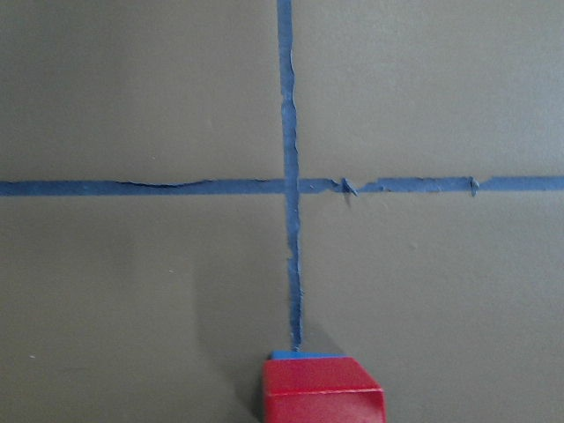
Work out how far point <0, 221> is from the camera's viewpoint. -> Around 26.0 cm
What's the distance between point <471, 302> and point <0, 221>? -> Around 31.0 cm
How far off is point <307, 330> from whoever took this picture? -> Around 26.5 cm
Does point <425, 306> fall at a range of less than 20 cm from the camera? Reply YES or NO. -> NO
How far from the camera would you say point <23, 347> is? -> Around 25.4 cm
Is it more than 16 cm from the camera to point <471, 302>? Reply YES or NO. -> YES
